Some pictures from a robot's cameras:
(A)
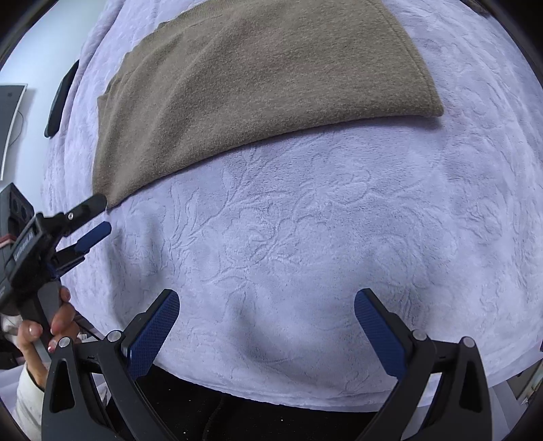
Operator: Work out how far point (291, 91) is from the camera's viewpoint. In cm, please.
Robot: about 12.1 centimeters
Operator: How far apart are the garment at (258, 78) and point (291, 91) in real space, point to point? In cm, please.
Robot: about 3.1 centimeters
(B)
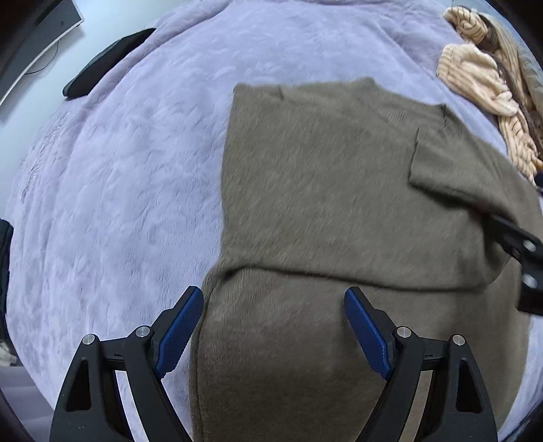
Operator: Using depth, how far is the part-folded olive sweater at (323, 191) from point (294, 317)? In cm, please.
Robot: about 8.6 centimeters
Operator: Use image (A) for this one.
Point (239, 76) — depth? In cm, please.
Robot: about 12.9 centimeters
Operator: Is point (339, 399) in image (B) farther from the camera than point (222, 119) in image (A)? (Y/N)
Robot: N
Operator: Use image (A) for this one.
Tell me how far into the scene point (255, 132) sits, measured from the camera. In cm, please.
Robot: about 13.7 centimeters
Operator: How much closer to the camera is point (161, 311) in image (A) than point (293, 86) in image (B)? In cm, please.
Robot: 9.5 centimeters
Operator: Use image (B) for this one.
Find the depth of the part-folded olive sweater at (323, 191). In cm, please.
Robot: about 14.2 centimeters
